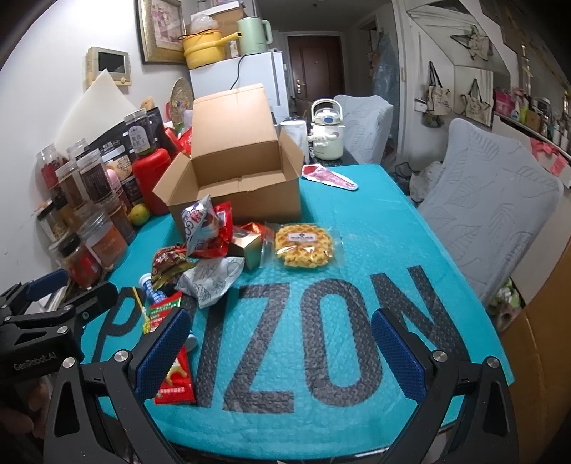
### In the actual world, pixel (395, 211) is how far from pixel (353, 352)? I need it in m. Number only.
0.290

### What is the distance between the camera and pixel (277, 427)? I need it in m. Number only.
0.158

### pixel (344, 331) vs pixel (162, 214), which is further away
pixel (162, 214)

### Please tell me whether pixel (353, 352) or pixel (403, 339) is farther from the camera.
pixel (353, 352)

### If I'm looking through this camera, how far away is pixel (103, 287)? I need it in m. Number only.
0.114

